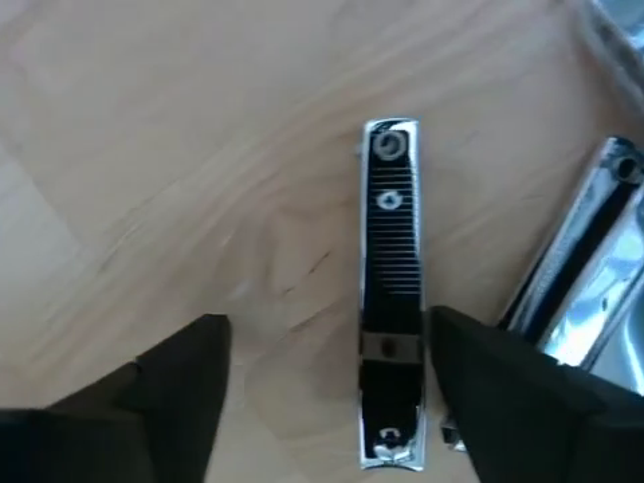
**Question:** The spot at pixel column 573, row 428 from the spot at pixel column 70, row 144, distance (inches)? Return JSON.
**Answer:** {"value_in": 4.5}

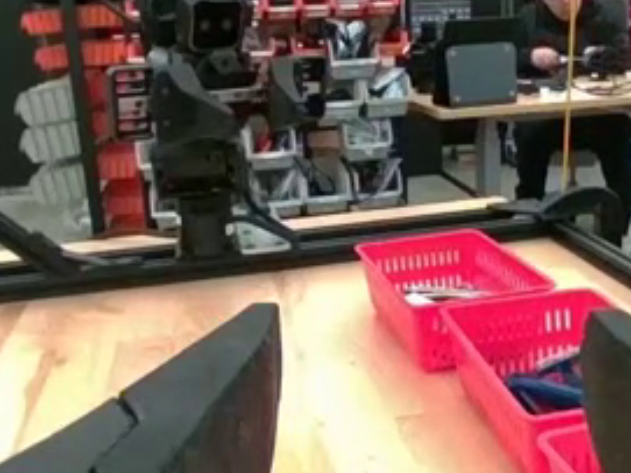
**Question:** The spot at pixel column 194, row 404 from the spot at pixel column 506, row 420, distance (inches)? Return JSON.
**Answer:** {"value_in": 14.8}

